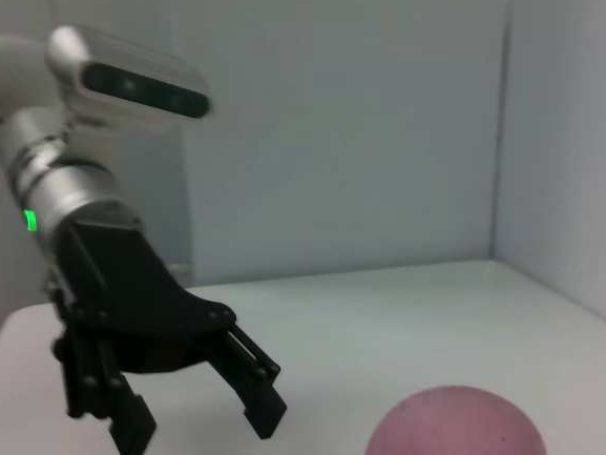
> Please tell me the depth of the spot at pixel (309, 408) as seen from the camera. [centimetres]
About 52.9 cm.
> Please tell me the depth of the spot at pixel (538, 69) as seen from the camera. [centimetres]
About 79.0 cm.
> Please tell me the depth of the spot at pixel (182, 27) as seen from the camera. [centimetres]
About 77.0 cm.
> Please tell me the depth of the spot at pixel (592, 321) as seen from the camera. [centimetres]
About 67.6 cm.
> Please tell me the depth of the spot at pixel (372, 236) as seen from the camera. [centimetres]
About 89.1 cm.
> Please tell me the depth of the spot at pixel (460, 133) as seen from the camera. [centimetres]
About 88.1 cm.
